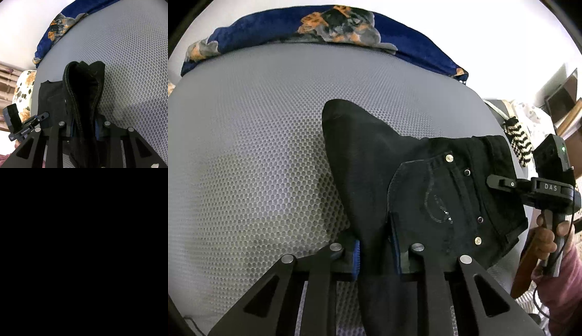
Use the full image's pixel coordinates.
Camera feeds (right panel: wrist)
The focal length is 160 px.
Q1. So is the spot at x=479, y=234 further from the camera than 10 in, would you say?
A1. no

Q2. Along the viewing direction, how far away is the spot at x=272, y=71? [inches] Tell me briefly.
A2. Somewhere near 8.0 in.

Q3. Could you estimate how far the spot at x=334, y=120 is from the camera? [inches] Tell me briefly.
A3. It's about 5.4 in away.

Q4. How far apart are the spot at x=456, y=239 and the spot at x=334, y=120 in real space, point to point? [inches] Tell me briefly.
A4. Straight line: 6.7 in.

